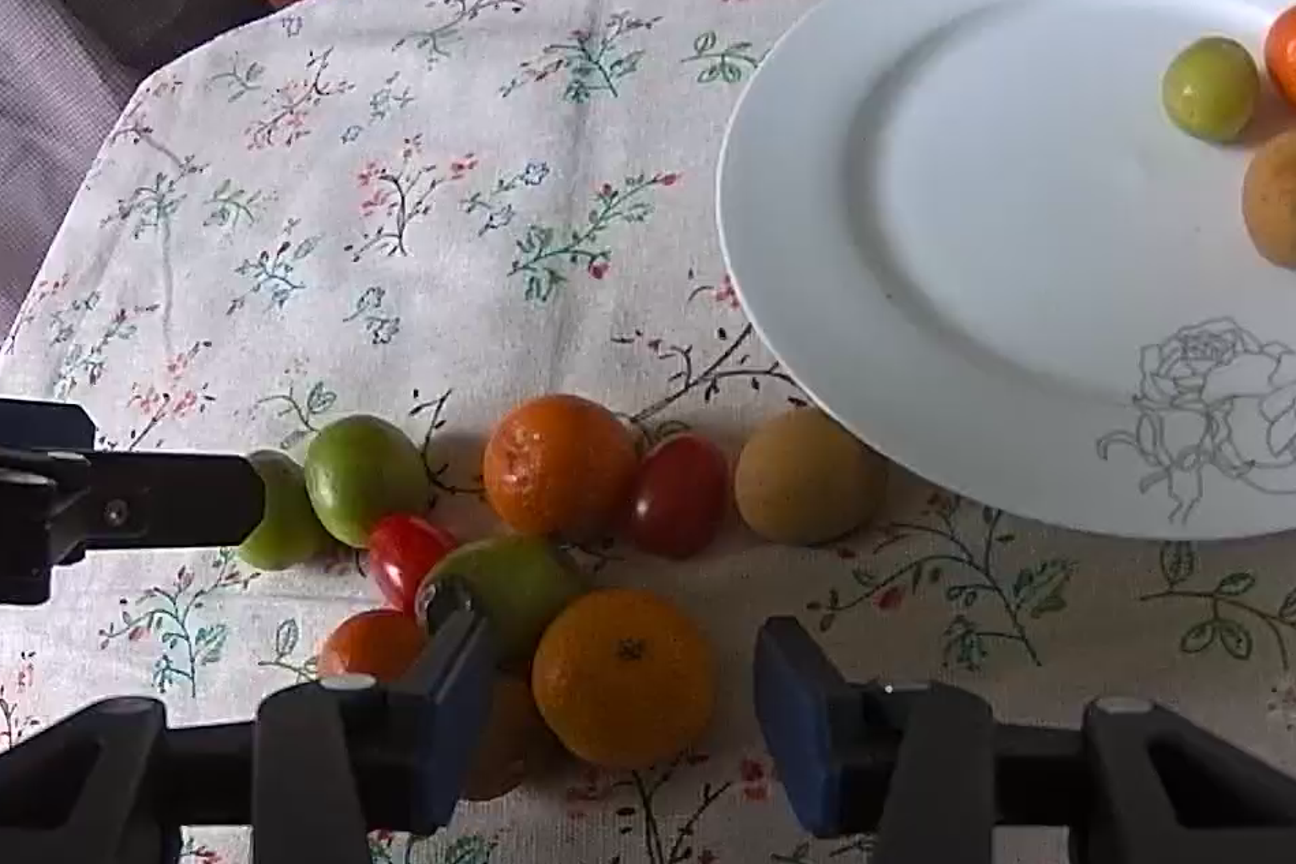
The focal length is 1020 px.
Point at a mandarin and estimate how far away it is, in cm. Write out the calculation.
Position in the image: (624, 677)
Opposite edges: (529, 680), (717, 680)
Span in pixels = 717 − 529 = 188 px
Real span ≈ 3.4 cm
Distance from the camera = focal length × real span ÷ span in pixels = 1020 × 3.4 ÷ 188 = 18.4 cm
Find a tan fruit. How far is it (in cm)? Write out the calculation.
Position in the image: (802, 474)
Opposite edges: (745, 441), (859, 527)
Span in pixels = √((859 − 745)² + (527 − 441)²) = 143 px
Real span ≈ 2.8 cm
Distance from the camera = focal length × real span ÷ span in pixels = 1020 × 2.8 ÷ 143 = 20.0 cm
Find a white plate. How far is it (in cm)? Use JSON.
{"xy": [975, 193], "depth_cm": 23.0}
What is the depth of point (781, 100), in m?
0.26
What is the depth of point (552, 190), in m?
0.30
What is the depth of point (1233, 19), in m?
0.23
